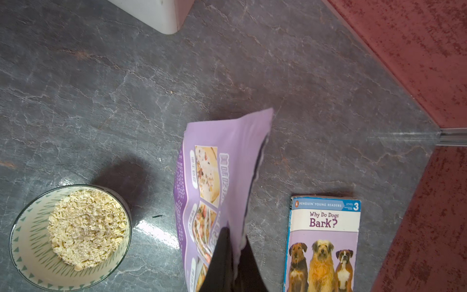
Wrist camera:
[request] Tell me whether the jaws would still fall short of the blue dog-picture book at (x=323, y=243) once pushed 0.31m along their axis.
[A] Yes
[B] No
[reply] B
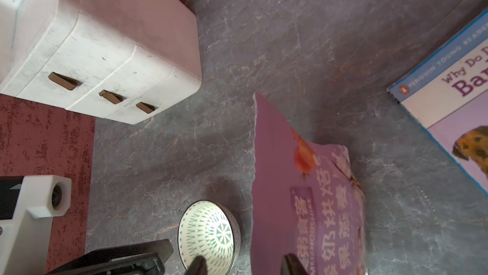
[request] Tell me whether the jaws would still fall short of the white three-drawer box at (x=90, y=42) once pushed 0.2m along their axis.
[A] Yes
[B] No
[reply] A
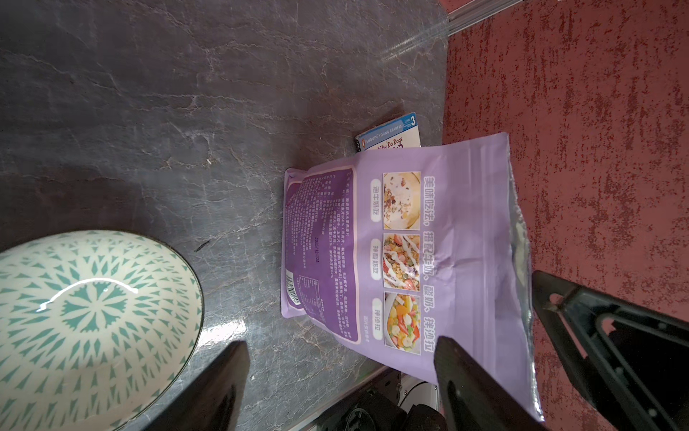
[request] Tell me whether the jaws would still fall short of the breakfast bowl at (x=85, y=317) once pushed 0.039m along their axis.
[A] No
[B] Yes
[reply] B
